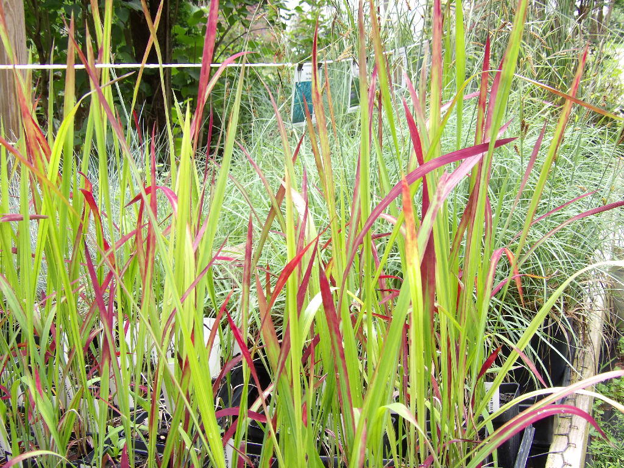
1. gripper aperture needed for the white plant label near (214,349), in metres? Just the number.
0.02
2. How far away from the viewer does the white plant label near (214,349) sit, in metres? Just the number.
1.30
